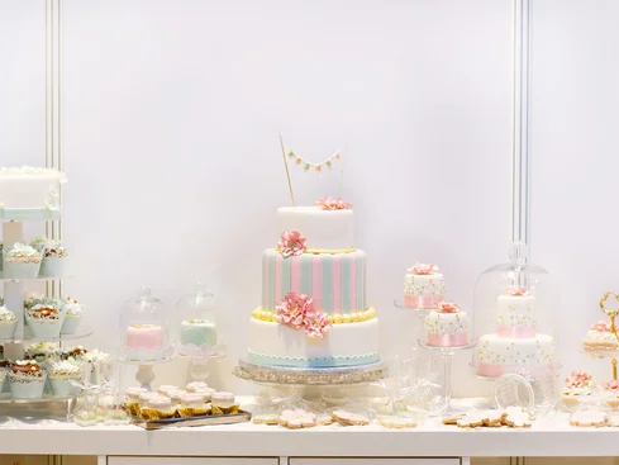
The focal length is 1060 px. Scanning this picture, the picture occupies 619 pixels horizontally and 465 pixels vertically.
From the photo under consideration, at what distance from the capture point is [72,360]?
3.97 metres

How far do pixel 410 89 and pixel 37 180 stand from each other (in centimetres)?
154

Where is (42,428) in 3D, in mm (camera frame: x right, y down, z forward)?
(-964, 708, 3814)

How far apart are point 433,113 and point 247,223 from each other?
0.89m

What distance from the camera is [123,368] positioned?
434cm

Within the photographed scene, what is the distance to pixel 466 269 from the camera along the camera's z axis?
4.36 metres

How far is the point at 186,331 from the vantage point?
4178mm

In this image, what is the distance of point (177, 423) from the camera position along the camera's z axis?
384 cm

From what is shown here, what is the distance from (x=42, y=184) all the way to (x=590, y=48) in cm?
225

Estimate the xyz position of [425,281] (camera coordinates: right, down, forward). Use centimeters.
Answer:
(45, 19, 410)

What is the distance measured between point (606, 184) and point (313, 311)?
137 cm

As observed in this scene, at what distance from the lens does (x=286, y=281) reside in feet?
13.0

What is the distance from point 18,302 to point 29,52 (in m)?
1.06

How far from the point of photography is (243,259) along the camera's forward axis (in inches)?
172

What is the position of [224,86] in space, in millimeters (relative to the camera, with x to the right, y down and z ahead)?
(-347, -596, 4332)

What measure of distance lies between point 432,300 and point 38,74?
184 cm

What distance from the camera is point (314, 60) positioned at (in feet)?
14.2

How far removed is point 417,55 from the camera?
4.33 metres
